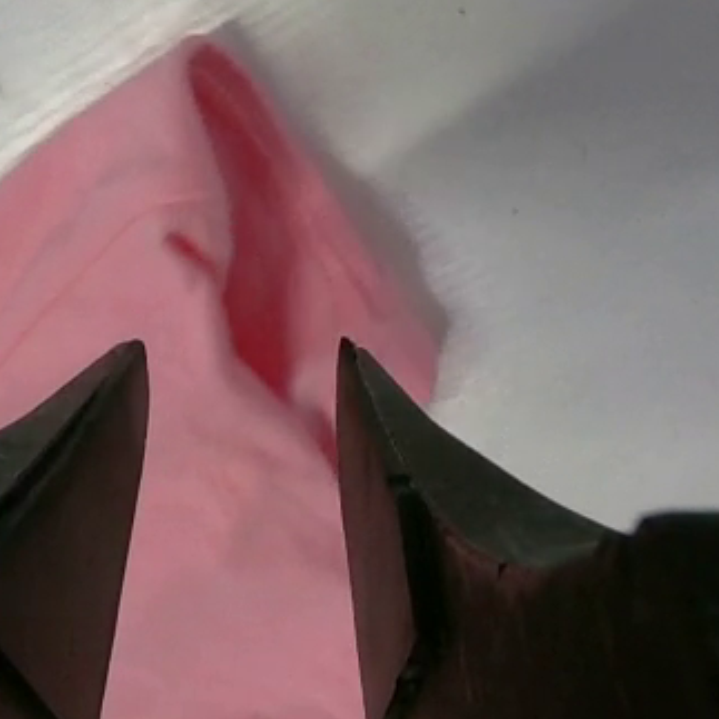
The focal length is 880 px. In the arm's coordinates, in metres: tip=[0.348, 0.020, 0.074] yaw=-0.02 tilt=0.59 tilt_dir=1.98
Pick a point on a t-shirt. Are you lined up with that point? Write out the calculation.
T-shirt: pixel (119, 306)
Where the gripper would land: (316, 255)
Gap right in the picture ≈ -0.047 m
Gap up in the picture ≈ -0.014 m
Picture right, in the arm's axes = (cos(yaw), sin(yaw)) = (cos(-0.02), sin(-0.02)) = (1.000, -0.020)
Picture up, in the arm's axes = (-sin(yaw), cos(yaw)) = (0.020, 1.000)
Move = gap right × picture right + gap up × picture up = -0.047 × (1.000, -0.020) + (-0.014) × (0.020, 1.000) = (-0.047, -0.013) m
Goal = tip + move = (0.348, 0.020) + (-0.047, -0.013) = (0.301, 0.007) m
Length of the move = √((-0.047)² + (-0.013)²) = 0.049 m
Lined up (within 0.02 m)? 0.049 ≥ 0.02, so no
